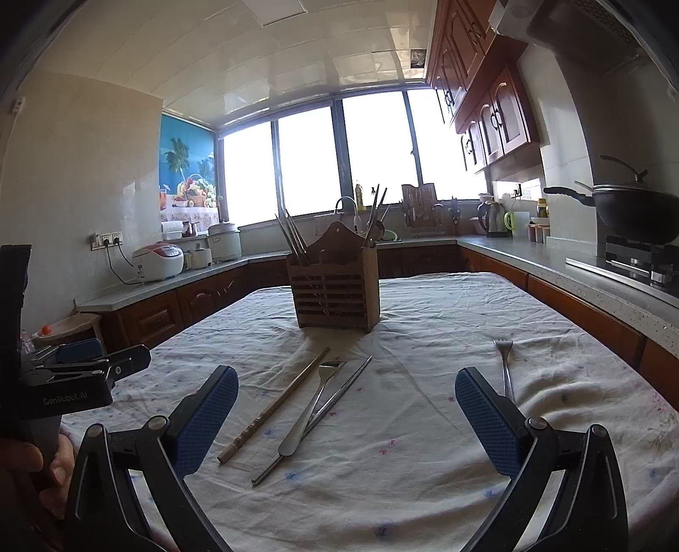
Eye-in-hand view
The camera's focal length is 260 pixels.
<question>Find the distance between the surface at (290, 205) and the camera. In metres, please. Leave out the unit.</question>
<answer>2.42</answer>
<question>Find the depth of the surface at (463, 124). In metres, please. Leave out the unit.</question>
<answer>1.55</answer>
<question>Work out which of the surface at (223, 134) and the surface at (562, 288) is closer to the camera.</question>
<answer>surface at (562, 288)</answer>
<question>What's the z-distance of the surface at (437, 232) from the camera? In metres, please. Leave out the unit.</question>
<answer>1.86</answer>
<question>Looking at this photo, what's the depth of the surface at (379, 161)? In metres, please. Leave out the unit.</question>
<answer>2.15</answer>
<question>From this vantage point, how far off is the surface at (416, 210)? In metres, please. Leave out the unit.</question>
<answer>1.84</answer>
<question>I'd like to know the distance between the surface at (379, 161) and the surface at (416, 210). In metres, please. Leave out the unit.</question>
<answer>0.68</answer>
